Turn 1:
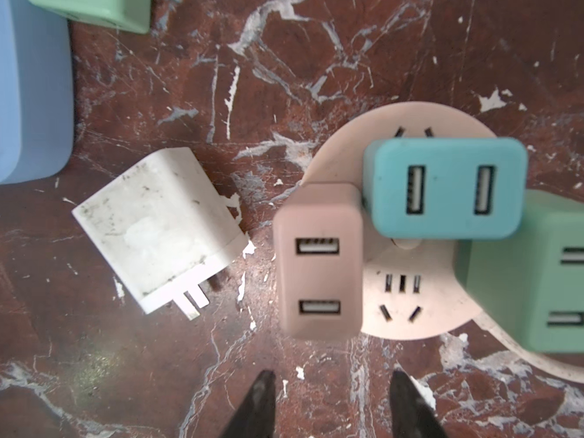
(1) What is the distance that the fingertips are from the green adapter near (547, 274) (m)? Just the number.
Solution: 0.072
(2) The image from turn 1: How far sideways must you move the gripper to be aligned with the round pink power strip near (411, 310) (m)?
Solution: 0.040 to the right
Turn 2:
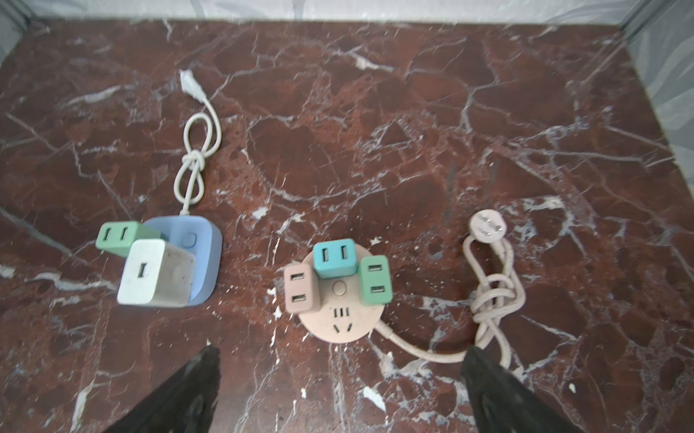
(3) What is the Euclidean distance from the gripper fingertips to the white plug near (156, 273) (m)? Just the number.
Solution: 0.207
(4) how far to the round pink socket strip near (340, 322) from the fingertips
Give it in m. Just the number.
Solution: 0.167
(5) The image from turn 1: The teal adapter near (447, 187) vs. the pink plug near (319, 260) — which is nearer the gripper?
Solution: pink plug
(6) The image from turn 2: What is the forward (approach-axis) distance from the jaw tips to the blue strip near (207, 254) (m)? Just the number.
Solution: 0.175
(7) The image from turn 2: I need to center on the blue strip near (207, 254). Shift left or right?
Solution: left
